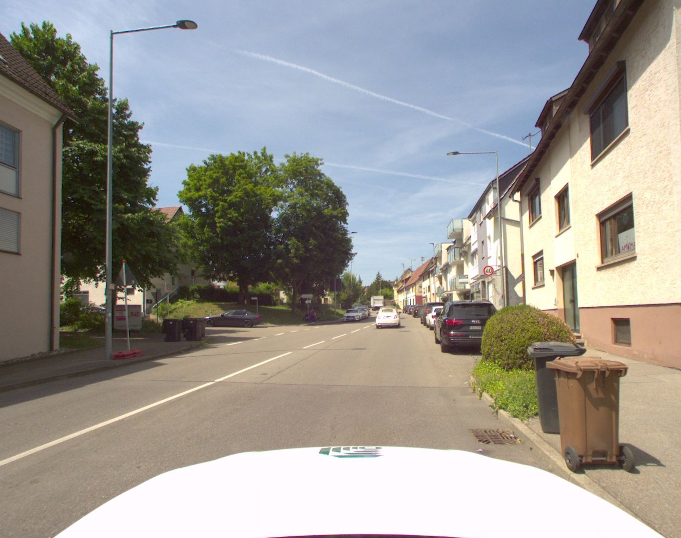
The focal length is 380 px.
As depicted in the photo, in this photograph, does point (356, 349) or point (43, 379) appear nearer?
point (43, 379)

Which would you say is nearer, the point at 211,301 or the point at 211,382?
the point at 211,382

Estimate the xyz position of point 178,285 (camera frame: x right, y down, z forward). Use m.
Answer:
(-17.72, 1.91, 42.39)

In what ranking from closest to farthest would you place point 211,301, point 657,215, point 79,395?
point 79,395, point 657,215, point 211,301

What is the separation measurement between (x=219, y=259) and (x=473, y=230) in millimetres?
23854

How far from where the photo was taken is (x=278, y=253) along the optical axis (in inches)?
1498

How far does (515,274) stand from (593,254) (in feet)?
38.3

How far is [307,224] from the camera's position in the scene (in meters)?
40.1

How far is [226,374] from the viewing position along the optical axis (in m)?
8.83

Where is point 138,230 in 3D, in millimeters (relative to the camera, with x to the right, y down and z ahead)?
(-10253, -1842, 19870)

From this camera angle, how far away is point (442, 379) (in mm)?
7806

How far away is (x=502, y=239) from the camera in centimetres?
2232

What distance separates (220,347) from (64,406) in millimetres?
9862

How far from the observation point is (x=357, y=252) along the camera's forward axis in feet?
164

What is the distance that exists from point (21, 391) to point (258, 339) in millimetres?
12509

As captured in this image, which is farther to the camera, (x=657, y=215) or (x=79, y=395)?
(x=657, y=215)

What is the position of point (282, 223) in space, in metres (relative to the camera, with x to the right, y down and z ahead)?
(-5.54, -4.18, 37.10)

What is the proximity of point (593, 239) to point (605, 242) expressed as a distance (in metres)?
0.40

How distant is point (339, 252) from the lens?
143 ft

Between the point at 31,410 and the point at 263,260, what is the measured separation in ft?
108

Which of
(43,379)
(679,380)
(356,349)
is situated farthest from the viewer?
(356,349)

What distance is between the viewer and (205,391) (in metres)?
7.03

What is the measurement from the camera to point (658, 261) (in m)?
7.34
